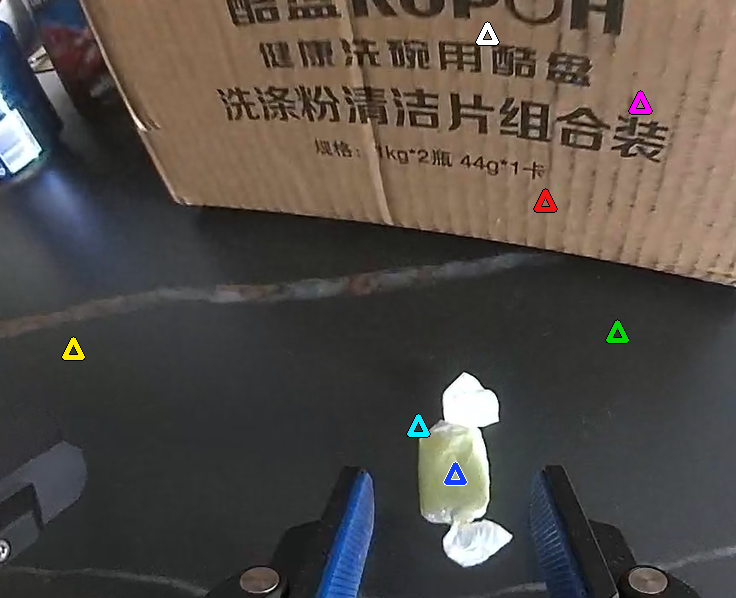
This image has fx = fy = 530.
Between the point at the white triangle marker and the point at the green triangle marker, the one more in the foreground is the point at the white triangle marker.
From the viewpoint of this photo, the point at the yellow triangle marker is 0.196 m away.
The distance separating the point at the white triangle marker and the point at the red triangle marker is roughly 0.055 m.
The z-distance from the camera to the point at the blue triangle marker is 0.125 m.
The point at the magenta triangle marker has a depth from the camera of 0.108 m.
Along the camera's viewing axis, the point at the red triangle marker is 0.147 m out.
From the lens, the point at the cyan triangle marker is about 0.146 m away.
